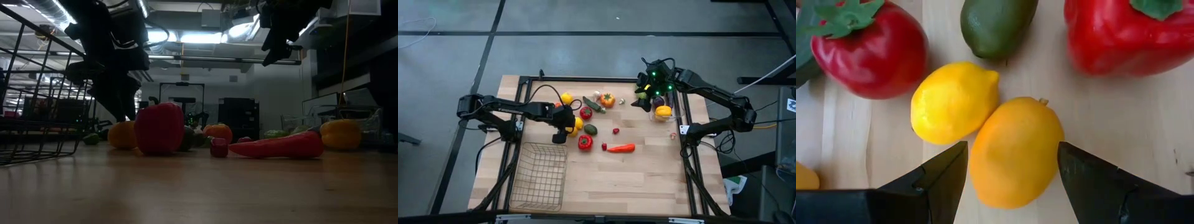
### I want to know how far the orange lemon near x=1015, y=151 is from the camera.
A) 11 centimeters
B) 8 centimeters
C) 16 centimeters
A

